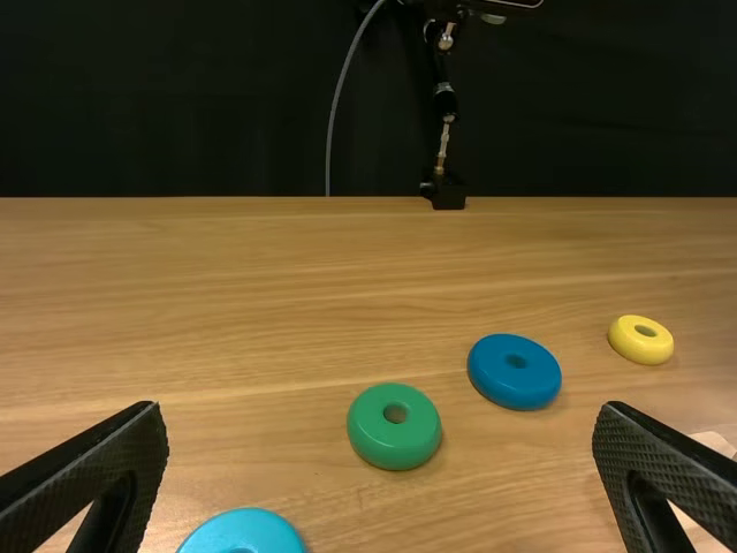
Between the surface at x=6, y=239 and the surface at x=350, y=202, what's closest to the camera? The surface at x=6, y=239, by the look of it.
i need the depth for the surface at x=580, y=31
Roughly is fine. Somewhere near 661 millimeters.
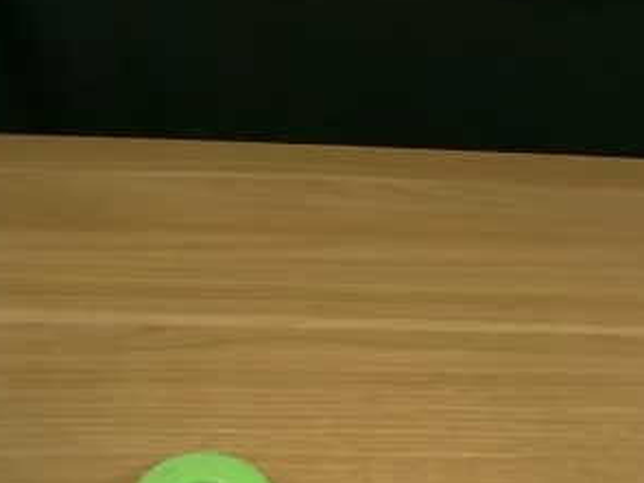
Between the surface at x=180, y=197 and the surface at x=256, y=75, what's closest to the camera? The surface at x=180, y=197, by the look of it.
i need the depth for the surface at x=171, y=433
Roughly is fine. Somewhere near 334 millimeters.
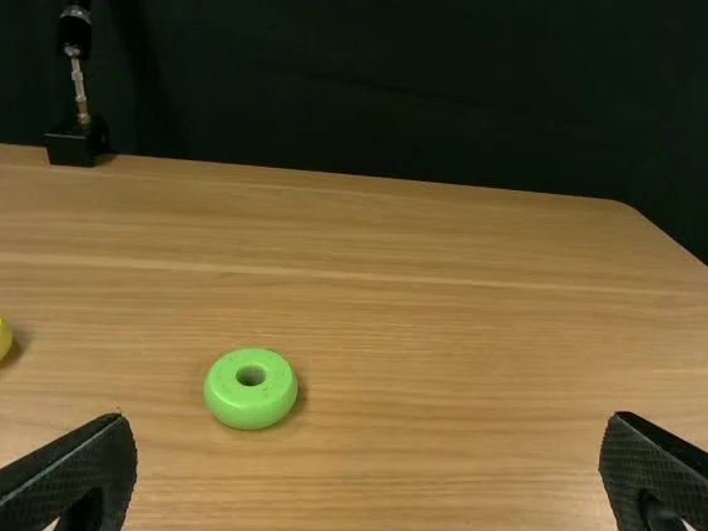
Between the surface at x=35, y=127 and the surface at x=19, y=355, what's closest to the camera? The surface at x=19, y=355, by the look of it.
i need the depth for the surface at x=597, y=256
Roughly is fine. Somewhere near 512 millimeters.
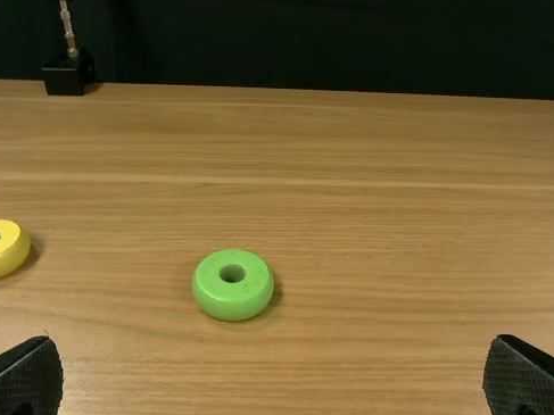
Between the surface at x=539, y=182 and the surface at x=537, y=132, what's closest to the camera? The surface at x=539, y=182, by the look of it.
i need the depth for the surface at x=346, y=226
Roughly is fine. Somewhere near 366 millimeters.
